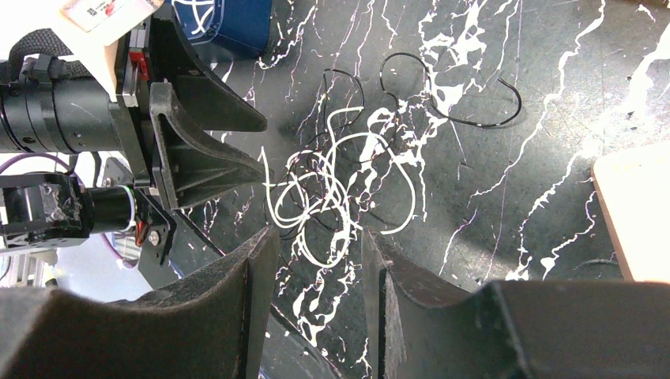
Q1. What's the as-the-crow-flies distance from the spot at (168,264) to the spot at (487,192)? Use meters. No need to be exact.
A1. 0.40

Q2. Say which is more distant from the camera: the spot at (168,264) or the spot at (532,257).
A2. spot at (168,264)

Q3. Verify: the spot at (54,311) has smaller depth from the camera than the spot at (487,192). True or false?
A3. true

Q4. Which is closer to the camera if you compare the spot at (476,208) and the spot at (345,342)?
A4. spot at (476,208)

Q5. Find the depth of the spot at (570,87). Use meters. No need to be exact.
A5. 0.19

